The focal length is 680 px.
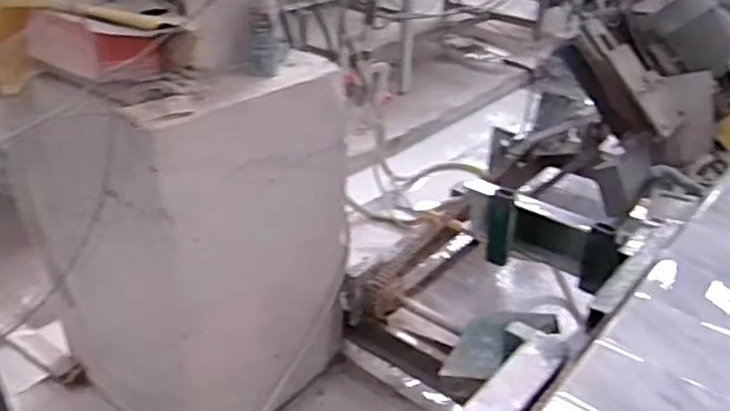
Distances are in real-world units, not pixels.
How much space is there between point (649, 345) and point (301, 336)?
941 mm

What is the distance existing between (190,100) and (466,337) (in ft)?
2.899

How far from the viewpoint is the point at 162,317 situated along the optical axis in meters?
1.486

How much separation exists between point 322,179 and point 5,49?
718 millimetres

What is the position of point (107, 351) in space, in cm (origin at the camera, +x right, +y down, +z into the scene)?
(-63.4, 36.0, 168.0)

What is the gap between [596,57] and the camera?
5.350 ft

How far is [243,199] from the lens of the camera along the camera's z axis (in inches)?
59.75

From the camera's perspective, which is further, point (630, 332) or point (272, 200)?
point (272, 200)

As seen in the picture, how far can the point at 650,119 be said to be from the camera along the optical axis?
1606mm

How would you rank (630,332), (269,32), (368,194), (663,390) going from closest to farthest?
(663,390) → (630,332) → (269,32) → (368,194)

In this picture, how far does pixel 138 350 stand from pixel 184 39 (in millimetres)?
739

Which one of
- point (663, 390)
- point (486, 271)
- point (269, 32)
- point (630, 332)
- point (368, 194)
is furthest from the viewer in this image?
point (368, 194)

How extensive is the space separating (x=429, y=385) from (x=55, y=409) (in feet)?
3.266

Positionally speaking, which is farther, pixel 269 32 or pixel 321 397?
pixel 321 397

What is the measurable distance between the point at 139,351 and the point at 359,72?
1213mm

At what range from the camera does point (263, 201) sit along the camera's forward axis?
5.082 ft

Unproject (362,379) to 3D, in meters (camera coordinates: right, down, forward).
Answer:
(-0.006, 0.493, 1.918)

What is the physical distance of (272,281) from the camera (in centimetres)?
162.8

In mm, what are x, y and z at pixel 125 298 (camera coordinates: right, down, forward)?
(-538, 209, 1525)

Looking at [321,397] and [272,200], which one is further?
[321,397]

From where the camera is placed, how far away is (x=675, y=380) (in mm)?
939

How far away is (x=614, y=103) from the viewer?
168.9 centimetres

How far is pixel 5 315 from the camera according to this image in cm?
193.7
